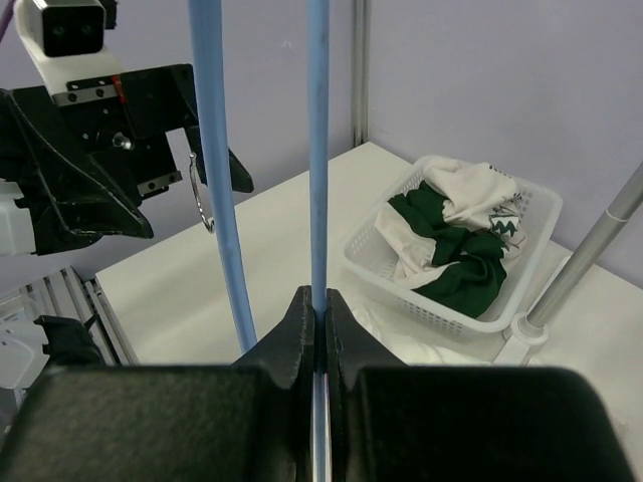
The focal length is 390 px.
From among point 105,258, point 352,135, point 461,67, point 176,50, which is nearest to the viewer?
point 176,50

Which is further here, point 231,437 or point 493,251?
point 493,251

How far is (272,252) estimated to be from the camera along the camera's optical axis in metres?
0.747

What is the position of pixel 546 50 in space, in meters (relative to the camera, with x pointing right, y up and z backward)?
(0.336, 0.297, -0.593)

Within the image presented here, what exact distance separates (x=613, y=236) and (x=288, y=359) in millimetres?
460

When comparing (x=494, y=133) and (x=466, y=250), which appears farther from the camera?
(x=494, y=133)

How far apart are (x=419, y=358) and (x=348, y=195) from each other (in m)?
0.421

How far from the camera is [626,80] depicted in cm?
53.3

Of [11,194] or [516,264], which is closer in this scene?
[11,194]

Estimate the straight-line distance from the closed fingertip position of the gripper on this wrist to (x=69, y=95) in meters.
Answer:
0.252

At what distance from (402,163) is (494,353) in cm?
51.7

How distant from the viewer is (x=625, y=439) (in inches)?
19.03

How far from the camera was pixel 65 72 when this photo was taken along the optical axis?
27.7cm

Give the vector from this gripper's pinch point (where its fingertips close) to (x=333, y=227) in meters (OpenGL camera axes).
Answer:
(0.017, 0.055, -0.643)

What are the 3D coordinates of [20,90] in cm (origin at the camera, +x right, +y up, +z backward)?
(-19.5, 9.9, -24.9)

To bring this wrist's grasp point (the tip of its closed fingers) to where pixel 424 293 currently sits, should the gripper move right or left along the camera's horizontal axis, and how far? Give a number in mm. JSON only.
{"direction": "right", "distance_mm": 152}

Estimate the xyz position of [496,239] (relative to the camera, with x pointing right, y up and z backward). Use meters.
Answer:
(0.261, 0.009, -0.598)

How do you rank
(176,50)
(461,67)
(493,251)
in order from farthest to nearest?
(461,67) → (176,50) → (493,251)

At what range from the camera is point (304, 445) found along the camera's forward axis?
0.201 feet

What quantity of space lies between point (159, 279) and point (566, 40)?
75.8 cm

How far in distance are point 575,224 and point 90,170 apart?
0.738 m

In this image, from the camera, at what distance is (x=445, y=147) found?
2.760 feet

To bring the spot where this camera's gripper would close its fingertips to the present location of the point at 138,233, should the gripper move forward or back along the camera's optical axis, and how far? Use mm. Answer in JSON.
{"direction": "forward", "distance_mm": 111}

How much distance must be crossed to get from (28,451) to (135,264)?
2.585ft

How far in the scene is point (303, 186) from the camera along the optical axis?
897mm

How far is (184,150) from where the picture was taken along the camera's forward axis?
74.5cm

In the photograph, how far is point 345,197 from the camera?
0.859 meters
